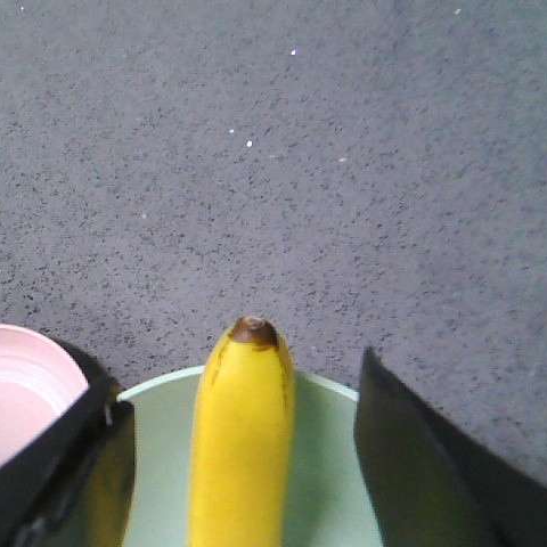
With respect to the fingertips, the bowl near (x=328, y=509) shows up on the right side of the frame.
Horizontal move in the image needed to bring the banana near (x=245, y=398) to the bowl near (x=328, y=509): right.
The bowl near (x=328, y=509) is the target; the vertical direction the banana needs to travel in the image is down.
